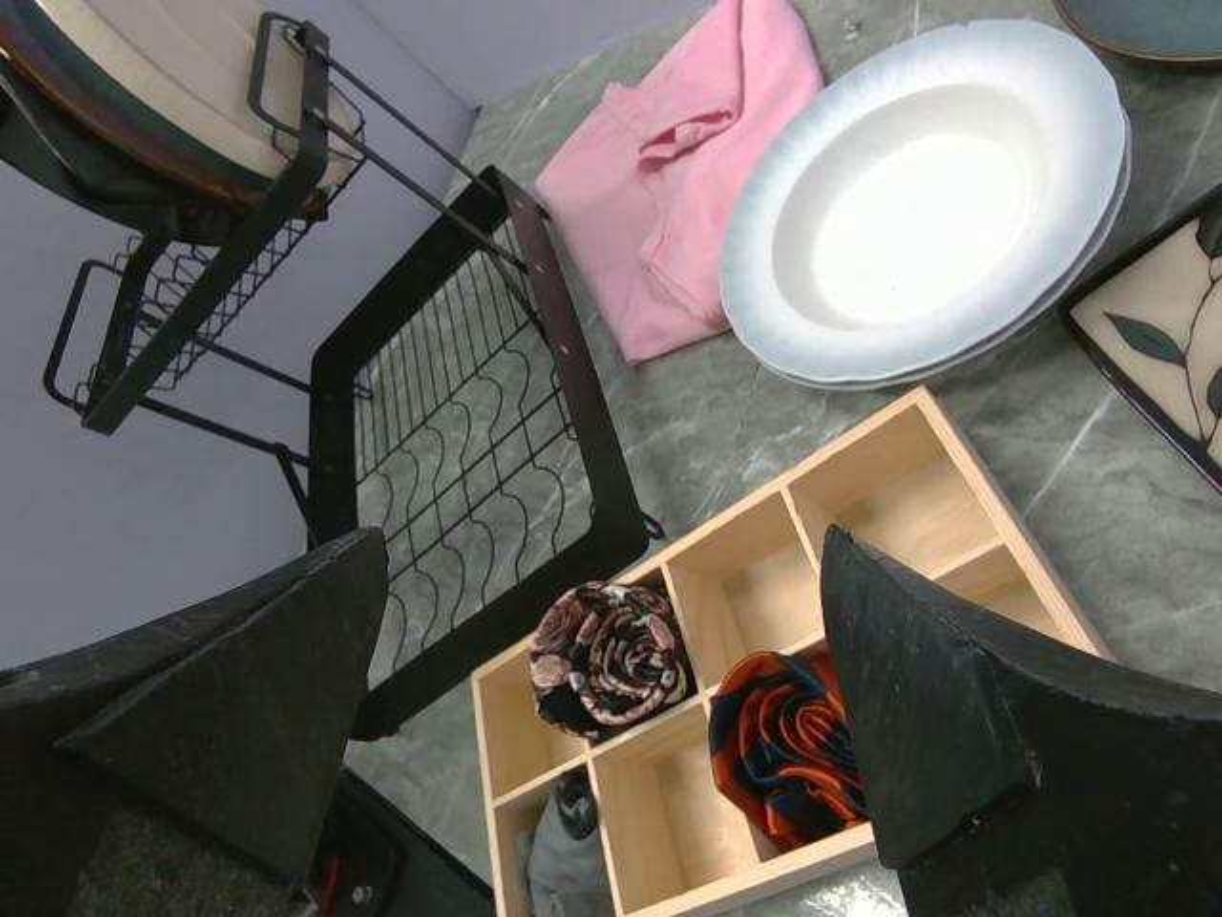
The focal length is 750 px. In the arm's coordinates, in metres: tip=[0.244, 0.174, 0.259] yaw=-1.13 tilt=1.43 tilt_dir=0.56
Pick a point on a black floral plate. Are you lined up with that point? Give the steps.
Black floral plate: pixel (1142, 316)
Where the gripper would land if lowered straight down: (999, 718)
Error right in the picture ≈ 0.099 m
Error up in the picture ≈ 0.154 m
Picture right, in the arm's axes = (cos(yaw), sin(yaw)) = (cos(-1.13), sin(-1.13)) = (0.427, -0.904)
Picture up, in the arm's axes = (-sin(yaw), cos(yaw)) = (0.904, 0.427)
Move = error right × picture right + error up × picture up = 0.099 × (0.427, -0.904) + 0.154 × (0.904, 0.427) = (0.181, -0.024) m
Target = tip + move = (0.244, 0.174) + (0.181, -0.024) = (0.425, 0.150) m
Distance to move = √(0.181² + (-0.024)²) = 0.183 m
Lined up (within 0.02 m)? 0.183 ≥ 0.02, so no
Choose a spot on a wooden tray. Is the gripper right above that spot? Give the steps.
Wooden tray: pixel (902, 478)
Where the gripper would land if lowered straight down: (999, 718)
Error right in the picture ≈ -0.019 m
Error up in the picture ≈ 0.116 m
Picture right, in the arm's axes = (cos(yaw), sin(yaw)) = (cos(-1.13), sin(-1.13)) = (0.427, -0.904)
Picture up, in the arm's axes = (-sin(yaw), cos(yaw)) = (0.904, 0.427)
Move = error right × picture right + error up × picture up = -0.019 × (0.427, -0.904) + 0.116 × (0.904, 0.427) = (0.097, 0.067) m
Target = tip + move = (0.244, 0.174) + (0.097, 0.067) = (0.341, 0.241) m
Distance to move = √(0.097² + 0.067²) = 0.118 m
Lined up (within 0.02 m)? 0.118 ≥ 0.02, so no
